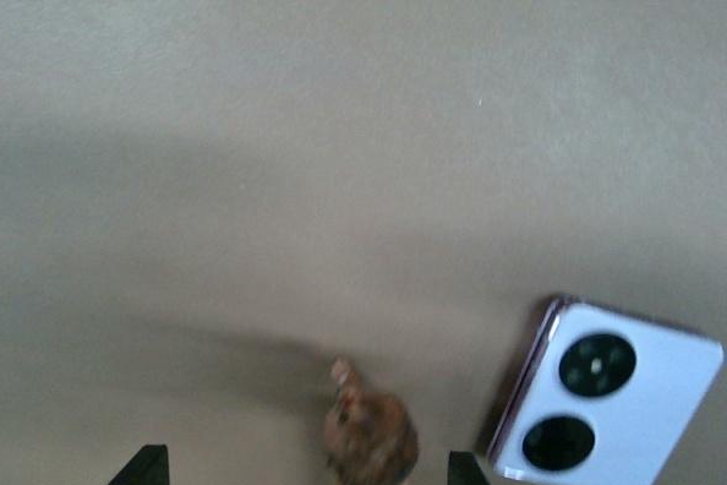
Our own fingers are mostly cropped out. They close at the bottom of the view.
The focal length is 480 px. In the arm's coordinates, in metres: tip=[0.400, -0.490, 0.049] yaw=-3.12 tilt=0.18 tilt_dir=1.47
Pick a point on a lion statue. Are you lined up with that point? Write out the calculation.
Lion statue: at (369, 459)
Where the gripper would land: (318, 405)
Offset right in the picture ≈ 0.021 m
Offset up in the picture ≈ 0.002 m
Picture right, in the arm's axes = (cos(yaw), sin(yaw)) = (cos(-3.12), sin(-3.12)) = (-1.000, -0.022)
Picture up, in the arm's axes = (-sin(yaw), cos(yaw)) = (0.022, -1.000)
Move = offset right × picture right + offset up × picture up = 0.021 × (-1.000, -0.022) + 0.002 × (0.022, -1.000) = (-0.021, -0.002) m
Goal = tip + move = (0.400, -0.490) + (-0.021, -0.002) = (0.379, -0.492) m
Length of the move = √((-0.021)² + (-0.002)²) = 0.021 m
Lined up (within 0.02 m)? 0.021 ≥ 0.02, so no
